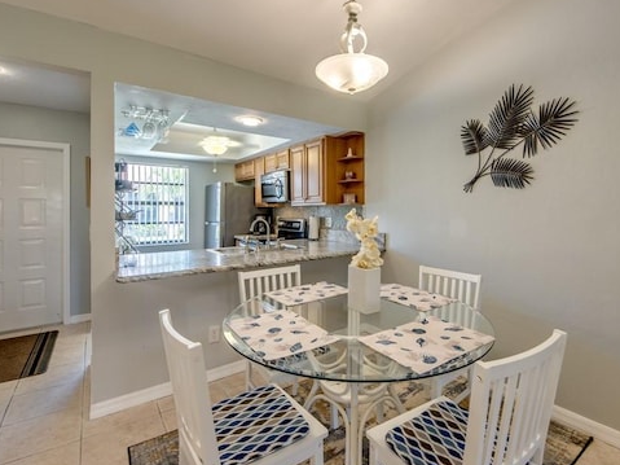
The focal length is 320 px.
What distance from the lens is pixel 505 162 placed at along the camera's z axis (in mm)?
2215

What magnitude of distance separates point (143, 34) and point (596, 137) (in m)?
2.98

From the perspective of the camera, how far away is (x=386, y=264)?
3.34 m

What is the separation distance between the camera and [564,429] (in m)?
1.95

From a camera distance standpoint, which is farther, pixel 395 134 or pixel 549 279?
pixel 395 134

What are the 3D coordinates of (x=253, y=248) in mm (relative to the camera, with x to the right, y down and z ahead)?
(-561, 148, 3348)

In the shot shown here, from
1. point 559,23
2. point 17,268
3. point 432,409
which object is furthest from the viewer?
point 17,268

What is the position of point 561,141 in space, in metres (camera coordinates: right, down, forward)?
(1.64, -0.59, 1.92)

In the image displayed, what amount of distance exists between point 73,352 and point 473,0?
4420 millimetres

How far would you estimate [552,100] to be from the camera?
1.95 metres

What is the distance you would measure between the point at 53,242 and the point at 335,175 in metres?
3.20

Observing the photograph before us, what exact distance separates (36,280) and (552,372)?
462 centimetres

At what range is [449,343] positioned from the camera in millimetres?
1379

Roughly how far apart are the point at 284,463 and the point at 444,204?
7.28ft

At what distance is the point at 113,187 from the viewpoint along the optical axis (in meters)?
2.17

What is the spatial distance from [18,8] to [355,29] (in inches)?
76.1

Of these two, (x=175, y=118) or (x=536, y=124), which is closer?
(x=536, y=124)

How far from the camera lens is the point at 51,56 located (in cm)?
199

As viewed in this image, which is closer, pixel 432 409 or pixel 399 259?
pixel 432 409

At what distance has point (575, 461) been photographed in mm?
1694

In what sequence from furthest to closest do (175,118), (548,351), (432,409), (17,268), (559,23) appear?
(17,268) → (175,118) → (559,23) → (432,409) → (548,351)

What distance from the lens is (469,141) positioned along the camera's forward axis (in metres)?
2.44

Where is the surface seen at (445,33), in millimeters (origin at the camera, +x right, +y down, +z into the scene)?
(1108, -1617, 2424)
